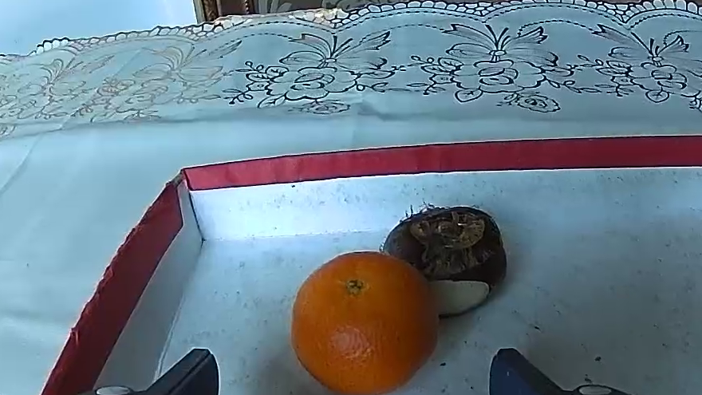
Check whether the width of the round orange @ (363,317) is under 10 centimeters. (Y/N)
Y
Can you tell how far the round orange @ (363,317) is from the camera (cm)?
Roughly 16.1 centimeters
